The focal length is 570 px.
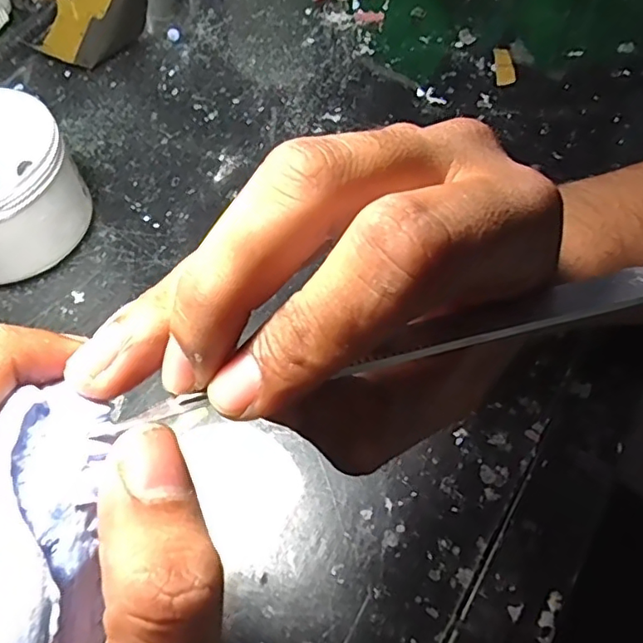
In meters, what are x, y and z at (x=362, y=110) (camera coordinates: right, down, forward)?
(0.028, -0.143, 0.383)

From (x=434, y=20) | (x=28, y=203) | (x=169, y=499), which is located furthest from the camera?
(x=434, y=20)

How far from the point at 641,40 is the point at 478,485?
353mm

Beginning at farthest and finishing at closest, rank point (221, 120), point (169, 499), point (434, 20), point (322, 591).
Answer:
point (434, 20), point (221, 120), point (322, 591), point (169, 499)

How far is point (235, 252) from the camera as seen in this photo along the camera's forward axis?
0.107 metres

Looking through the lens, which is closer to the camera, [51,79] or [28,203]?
[28,203]

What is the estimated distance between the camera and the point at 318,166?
0.107 metres

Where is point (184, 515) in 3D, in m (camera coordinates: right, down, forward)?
(-0.025, 0.036, 0.107)

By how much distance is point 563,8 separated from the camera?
43.6 centimetres

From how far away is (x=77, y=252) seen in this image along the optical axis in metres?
0.332

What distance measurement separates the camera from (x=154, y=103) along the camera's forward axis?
39.7 cm

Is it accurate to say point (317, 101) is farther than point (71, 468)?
Yes

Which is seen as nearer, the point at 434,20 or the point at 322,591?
the point at 322,591

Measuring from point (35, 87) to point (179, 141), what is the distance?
5.11 inches

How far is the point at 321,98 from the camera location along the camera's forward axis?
0.390 metres

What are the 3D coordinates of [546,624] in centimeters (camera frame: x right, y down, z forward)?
(8.7, 11.7, 22.5)

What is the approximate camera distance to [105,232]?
1.107 ft

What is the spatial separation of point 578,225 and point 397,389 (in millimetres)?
121

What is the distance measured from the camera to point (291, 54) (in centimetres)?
41.7

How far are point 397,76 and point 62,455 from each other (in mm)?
365

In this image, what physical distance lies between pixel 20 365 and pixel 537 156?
0.326 metres

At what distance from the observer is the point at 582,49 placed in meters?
0.399

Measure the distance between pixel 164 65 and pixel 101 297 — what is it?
207 mm
